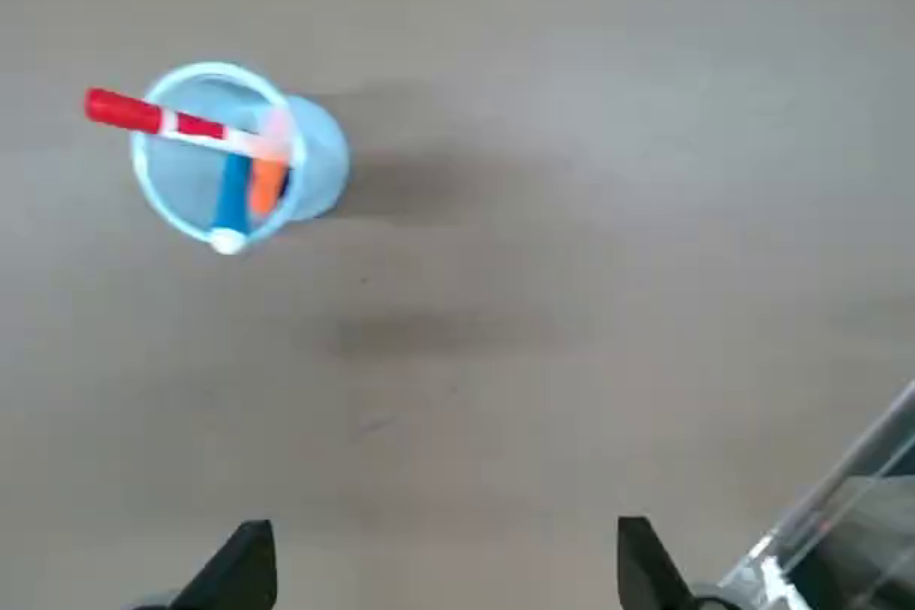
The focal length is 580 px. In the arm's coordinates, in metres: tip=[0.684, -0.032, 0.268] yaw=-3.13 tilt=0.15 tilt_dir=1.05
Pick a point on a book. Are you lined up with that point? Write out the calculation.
Book: pixel (903, 514)
Where the gripper would land: (500, 305)
Gap right in the picture ~ 0.262 m
Gap up in the picture ~ -0.125 m
Picture right, in the arm's axes = (cos(yaw), sin(yaw)) = (cos(-3.13), sin(-3.13)) = (-1.000, -0.012)
Picture up, in the arm's axes = (-sin(yaw), cos(yaw)) = (0.012, -1.000)
Move = gap right * picture right + gap up * picture up = 0.262 * (-1.000, -0.012) + (-0.125) * (0.012, -1.000) = (-0.264, 0.122) m
Goal = tip + move = (0.684, -0.032) + (-0.264, 0.122) = (0.420, 0.090) m
Length of the move = sqrt((-0.264)**2 + 0.122**2) = 0.291 m
Lined up (within 0.02 m)? 0.291 >= 0.02, so no
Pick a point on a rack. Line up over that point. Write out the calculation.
Rack: pixel (875, 466)
Where the gripper would land: (500, 305)
Gap right in the picture ~ 0.261 m
Gap up in the picture ~ -0.110 m
Picture right, in the arm's axes = (cos(yaw), sin(yaw)) = (cos(-3.13), sin(-3.13)) = (-1.000, -0.012)
Picture up, in the arm's axes = (-sin(yaw), cos(yaw)) = (0.012, -1.000)
Move = gap right * picture right + gap up * picture up = 0.261 * (-1.000, -0.012) + (-0.110) * (0.012, -1.000) = (-0.262, 0.107) m
Goal = tip + move = (0.684, -0.032) + (-0.262, 0.107) = (0.422, 0.075) m
Length of the move = sqrt((-0.262)**2 + 0.107**2) = 0.283 m
Lined up before moving (within 0.02 m)? 0.283 >= 0.02, so no
